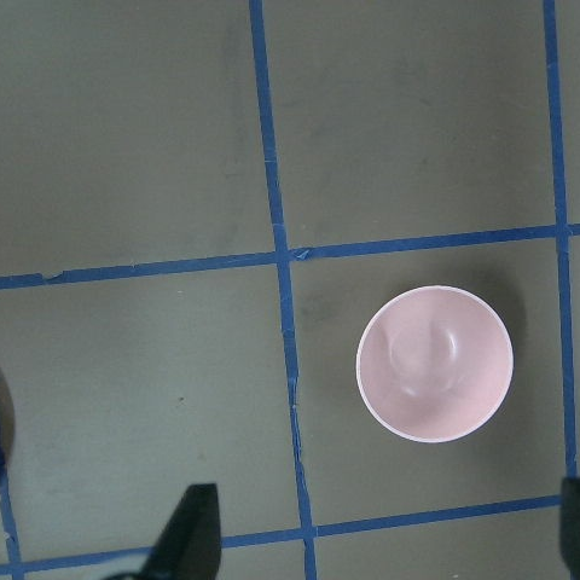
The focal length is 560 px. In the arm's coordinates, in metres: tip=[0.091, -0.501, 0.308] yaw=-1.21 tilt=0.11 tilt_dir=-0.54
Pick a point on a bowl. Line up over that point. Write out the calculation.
Bowl: at (434, 361)
Where the gripper would land: (330, 349)
Offset right in the picture ≈ 0.086 m
Offset up in the picture ≈ -0.012 m
Picture right, in the arm's axes = (cos(yaw), sin(yaw)) = (cos(-1.21), sin(-1.21)) = (0.353, -0.936)
Picture up, in the arm's axes = (-sin(yaw), cos(yaw)) = (0.936, 0.353)
Move = offset right · picture right + offset up · picture up = 0.086 · (0.353, -0.936) + (-0.012) · (0.936, 0.353) = (0.019, -0.085) m
Target = tip + move = (0.091, -0.501) + (0.019, -0.085) = (0.110, -0.586) m
Distance to move = √(0.019² + (-0.085)²) = 0.087 m
Lined up to begin with (within 0.02 m)? 0.087 ≥ 0.02, so no
